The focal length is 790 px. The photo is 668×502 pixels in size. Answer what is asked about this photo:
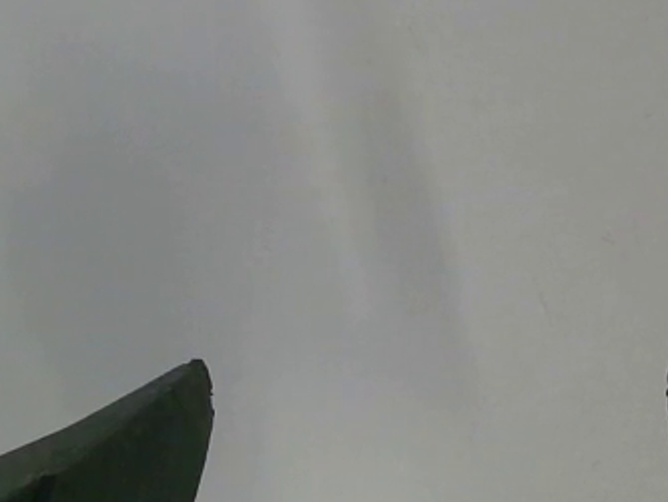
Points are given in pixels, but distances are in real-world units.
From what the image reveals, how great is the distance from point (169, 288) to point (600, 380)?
17.2 cm

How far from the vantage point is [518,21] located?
1.008 ft

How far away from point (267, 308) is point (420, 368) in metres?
0.06

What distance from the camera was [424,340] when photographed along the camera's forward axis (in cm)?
30.1

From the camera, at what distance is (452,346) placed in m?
0.30

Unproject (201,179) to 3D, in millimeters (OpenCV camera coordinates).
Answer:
(-47, -26, 296)

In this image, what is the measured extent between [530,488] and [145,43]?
223mm

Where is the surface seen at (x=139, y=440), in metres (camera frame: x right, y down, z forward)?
(-0.029, 0.028, 0.121)

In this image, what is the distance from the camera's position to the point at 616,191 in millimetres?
308

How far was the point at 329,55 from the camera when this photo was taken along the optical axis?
0.30 meters

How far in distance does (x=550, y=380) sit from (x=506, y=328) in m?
0.03

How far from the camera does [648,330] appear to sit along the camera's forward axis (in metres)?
0.31

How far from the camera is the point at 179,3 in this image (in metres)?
0.30

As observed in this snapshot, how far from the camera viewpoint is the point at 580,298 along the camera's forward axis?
30.6 centimetres

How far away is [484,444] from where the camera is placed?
0.990 ft

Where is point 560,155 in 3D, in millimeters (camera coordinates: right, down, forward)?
(91, -38, 307)

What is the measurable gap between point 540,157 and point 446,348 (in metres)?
0.09

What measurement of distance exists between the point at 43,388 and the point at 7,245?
0.05 meters
